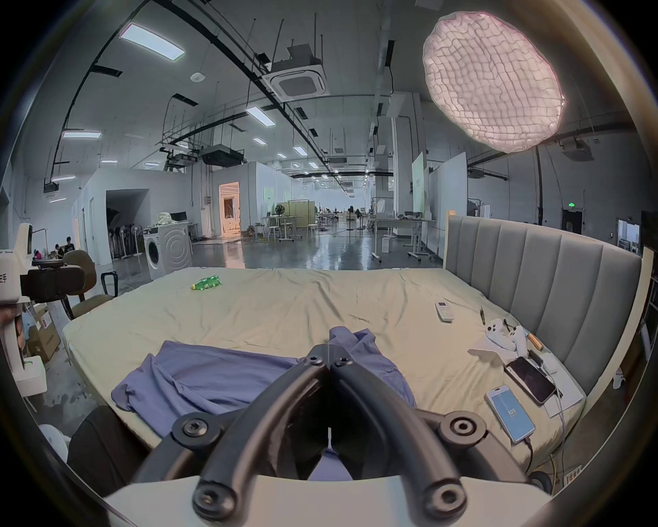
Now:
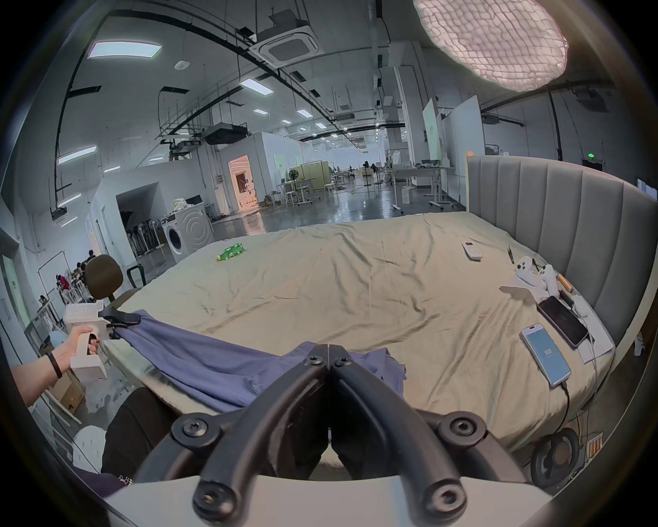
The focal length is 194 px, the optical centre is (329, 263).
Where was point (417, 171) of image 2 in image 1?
[400, 222]
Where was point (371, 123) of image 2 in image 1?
[361, 169]
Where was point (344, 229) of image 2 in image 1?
[321, 277]
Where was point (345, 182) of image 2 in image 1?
[329, 224]
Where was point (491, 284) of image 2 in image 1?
[460, 347]
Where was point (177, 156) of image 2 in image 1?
[172, 168]
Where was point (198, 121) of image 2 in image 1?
[199, 138]
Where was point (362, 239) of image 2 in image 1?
[337, 291]
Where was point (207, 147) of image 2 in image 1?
[202, 166]
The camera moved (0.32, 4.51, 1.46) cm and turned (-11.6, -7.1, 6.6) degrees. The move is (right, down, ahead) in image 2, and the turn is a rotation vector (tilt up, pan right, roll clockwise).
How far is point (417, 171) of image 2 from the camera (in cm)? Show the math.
Same point in image 1: (400, 222)
Lens distortion: too large to triangulate
Depth by eye: about 280.7 cm
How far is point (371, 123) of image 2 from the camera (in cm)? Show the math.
Same point in image 1: (361, 169)
Lens distortion: too large to triangulate
Depth by eye: about 607.8 cm
